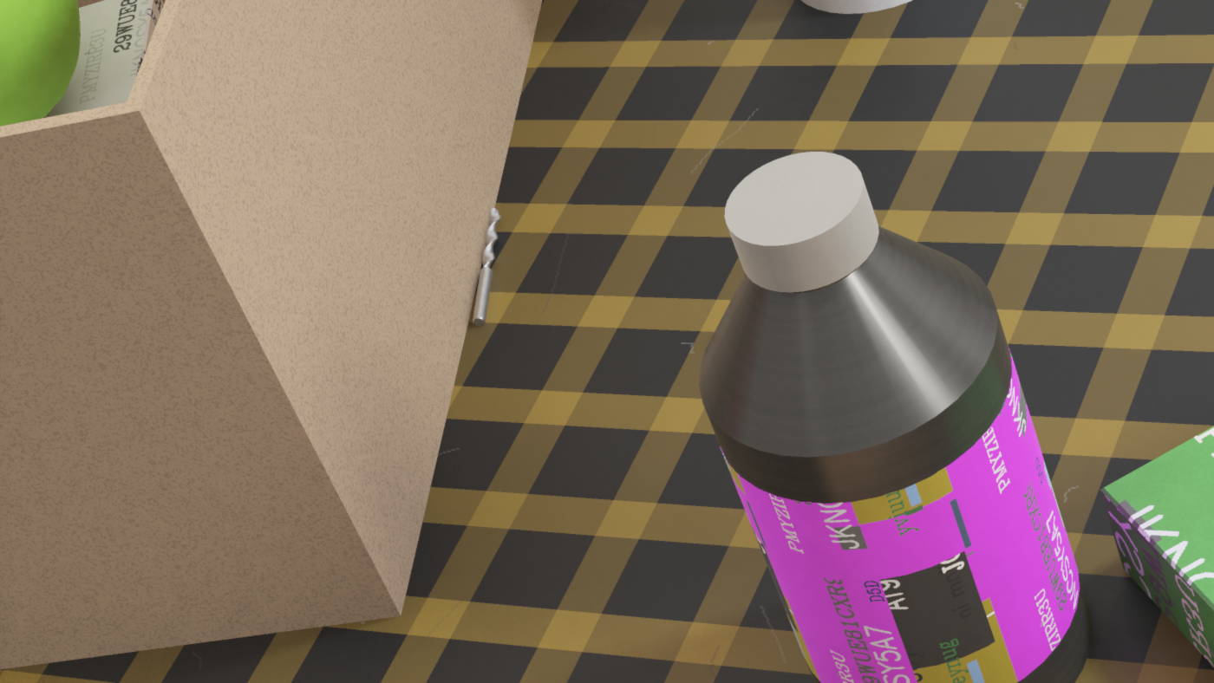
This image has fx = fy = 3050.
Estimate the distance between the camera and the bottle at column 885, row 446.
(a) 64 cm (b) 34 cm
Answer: (a) 64 cm
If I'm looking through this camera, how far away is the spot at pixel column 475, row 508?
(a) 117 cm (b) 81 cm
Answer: (b) 81 cm
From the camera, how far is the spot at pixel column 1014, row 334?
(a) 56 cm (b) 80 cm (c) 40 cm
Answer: (b) 80 cm
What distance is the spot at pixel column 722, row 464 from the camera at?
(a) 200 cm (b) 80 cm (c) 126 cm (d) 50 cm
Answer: (b) 80 cm
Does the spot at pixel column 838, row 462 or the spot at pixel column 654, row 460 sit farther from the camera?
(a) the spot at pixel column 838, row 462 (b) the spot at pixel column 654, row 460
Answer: (b) the spot at pixel column 654, row 460
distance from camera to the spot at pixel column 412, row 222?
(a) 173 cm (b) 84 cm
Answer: (b) 84 cm
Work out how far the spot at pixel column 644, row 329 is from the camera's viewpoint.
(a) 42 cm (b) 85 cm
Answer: (b) 85 cm
